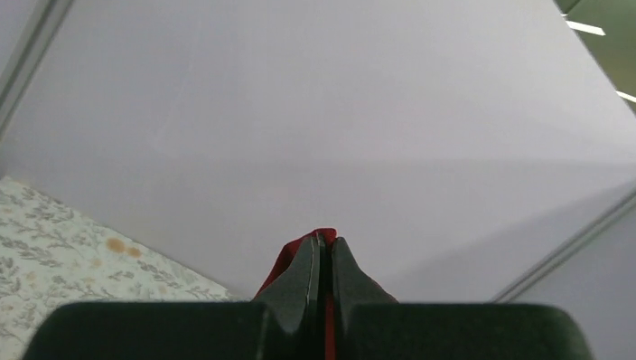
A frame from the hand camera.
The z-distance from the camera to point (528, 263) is 101.0 cm.
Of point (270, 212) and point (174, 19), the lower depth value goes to point (174, 19).
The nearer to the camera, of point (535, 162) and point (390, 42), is point (390, 42).
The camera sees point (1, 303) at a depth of 59.7 cm.
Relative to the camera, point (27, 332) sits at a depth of 59.1 cm.
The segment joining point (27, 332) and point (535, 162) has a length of 99.9 cm.
